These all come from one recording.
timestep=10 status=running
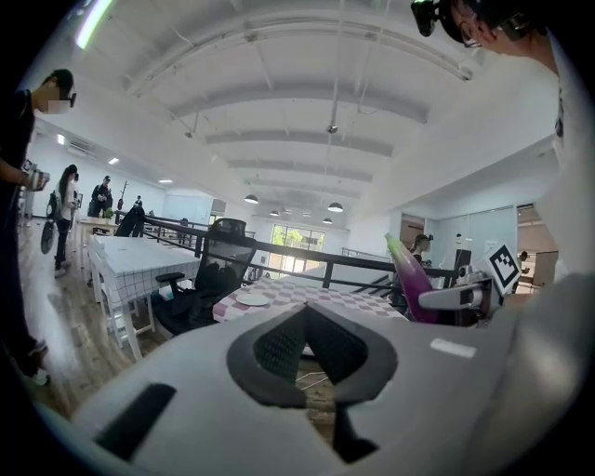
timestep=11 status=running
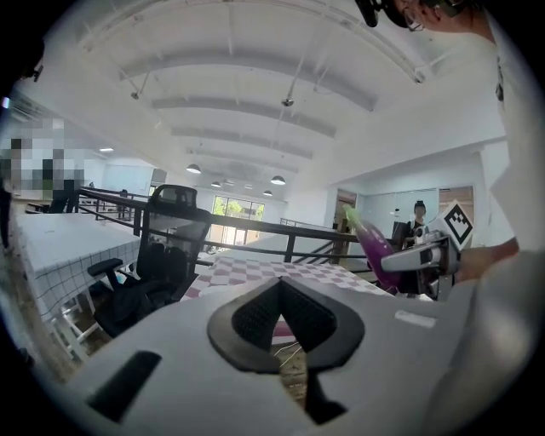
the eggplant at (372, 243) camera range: 0.18 m
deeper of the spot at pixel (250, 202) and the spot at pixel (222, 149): the spot at pixel (250, 202)
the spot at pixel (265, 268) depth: 0.82 m
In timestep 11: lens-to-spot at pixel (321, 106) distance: 2.46 m
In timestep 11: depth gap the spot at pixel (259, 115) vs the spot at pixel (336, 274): 2.18 m
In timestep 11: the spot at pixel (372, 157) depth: 2.02 m
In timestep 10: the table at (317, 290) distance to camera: 1.06 m
